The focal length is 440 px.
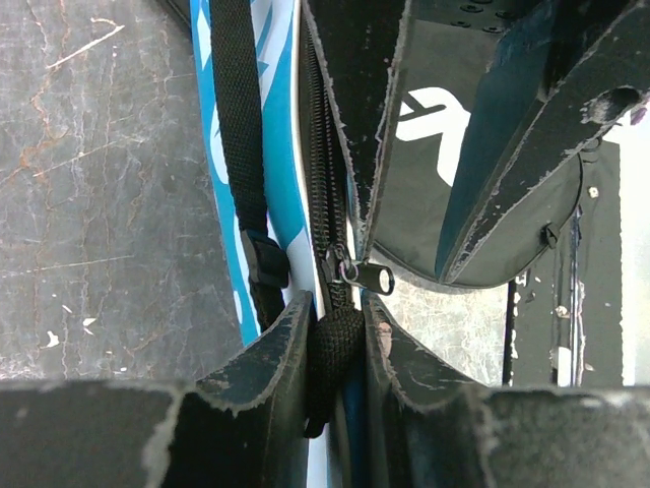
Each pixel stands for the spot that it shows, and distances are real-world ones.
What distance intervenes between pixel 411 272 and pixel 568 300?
0.505 feet

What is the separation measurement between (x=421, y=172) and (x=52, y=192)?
28.5cm

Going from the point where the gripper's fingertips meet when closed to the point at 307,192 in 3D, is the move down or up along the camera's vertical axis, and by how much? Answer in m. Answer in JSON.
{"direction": "up", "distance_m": 0.034}

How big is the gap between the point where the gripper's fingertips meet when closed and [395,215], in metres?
0.217

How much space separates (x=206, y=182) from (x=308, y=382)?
0.953 feet

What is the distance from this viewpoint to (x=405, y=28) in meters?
0.077

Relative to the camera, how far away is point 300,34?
0.440ft

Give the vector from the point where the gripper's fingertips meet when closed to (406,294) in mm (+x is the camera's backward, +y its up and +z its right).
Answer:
(-219, -23, 65)

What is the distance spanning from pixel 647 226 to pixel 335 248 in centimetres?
44.7

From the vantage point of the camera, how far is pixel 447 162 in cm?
36.7

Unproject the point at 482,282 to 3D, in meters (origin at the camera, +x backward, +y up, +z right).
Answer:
(-0.358, -0.032, 0.131)

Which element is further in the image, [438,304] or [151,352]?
[438,304]

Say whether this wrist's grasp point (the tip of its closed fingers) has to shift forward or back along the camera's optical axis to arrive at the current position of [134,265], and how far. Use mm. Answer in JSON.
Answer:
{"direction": "forward", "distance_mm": 184}

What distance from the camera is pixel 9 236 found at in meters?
0.321

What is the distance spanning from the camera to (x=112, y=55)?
36.3 cm

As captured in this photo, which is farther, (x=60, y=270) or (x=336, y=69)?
(x=60, y=270)

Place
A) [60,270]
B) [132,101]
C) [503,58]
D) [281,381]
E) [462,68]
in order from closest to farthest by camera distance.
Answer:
[281,381] < [503,58] < [60,270] < [132,101] < [462,68]

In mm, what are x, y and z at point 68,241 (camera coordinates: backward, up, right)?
(-328, 2, -187)

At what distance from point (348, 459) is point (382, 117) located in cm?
7.8

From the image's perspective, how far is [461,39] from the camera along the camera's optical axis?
39.1cm

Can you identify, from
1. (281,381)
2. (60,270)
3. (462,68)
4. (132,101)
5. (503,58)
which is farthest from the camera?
(462,68)

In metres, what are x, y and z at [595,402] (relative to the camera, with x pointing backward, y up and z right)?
(-0.032, -0.012, 0.020)

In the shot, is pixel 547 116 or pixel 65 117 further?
pixel 65 117

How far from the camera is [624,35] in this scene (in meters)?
0.066

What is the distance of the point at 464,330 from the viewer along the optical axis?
37.1cm

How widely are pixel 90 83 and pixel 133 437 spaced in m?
0.392

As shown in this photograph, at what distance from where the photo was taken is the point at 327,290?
11.5 centimetres
